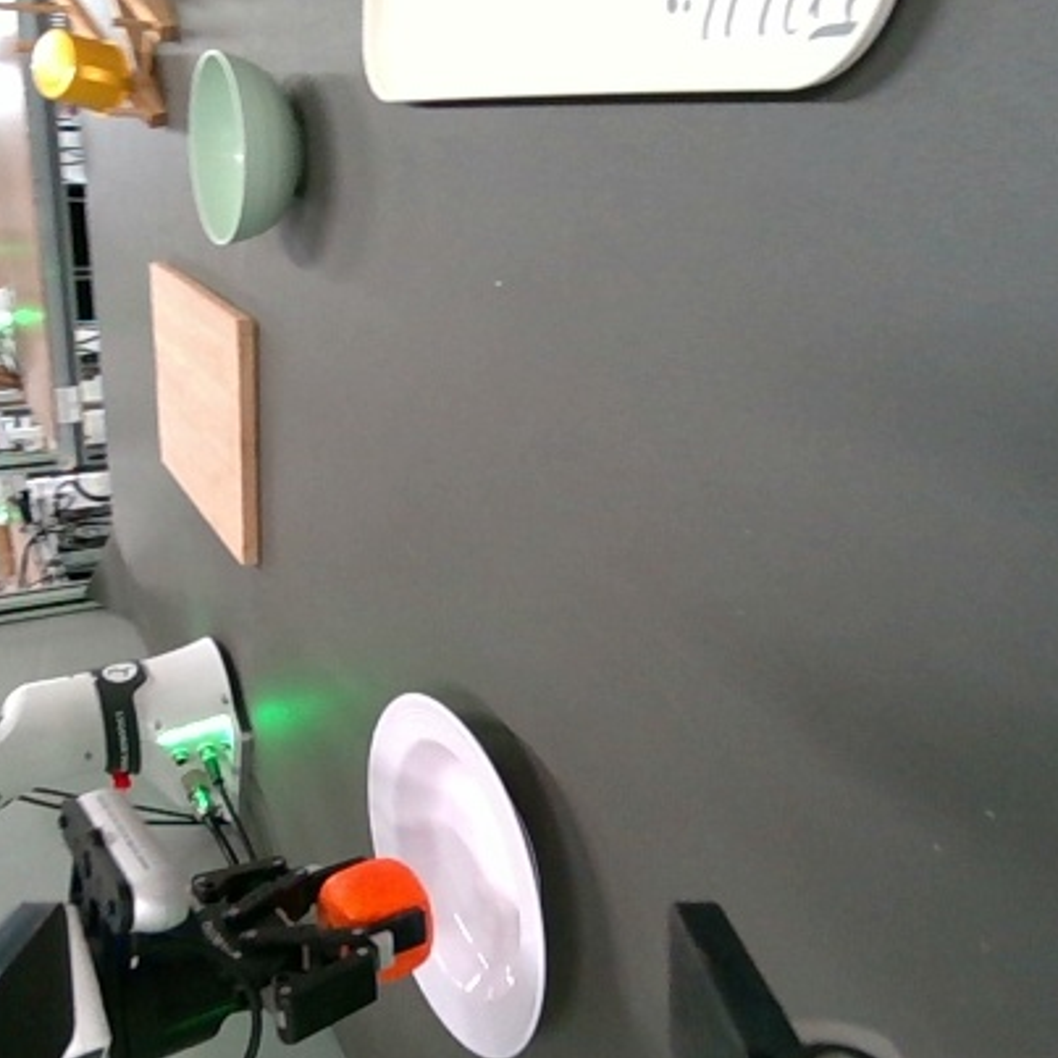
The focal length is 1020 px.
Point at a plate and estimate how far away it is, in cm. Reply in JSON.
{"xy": [442, 812], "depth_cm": 65.9}
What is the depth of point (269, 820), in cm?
109.6
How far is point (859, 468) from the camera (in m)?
0.341
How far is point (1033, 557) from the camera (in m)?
0.292
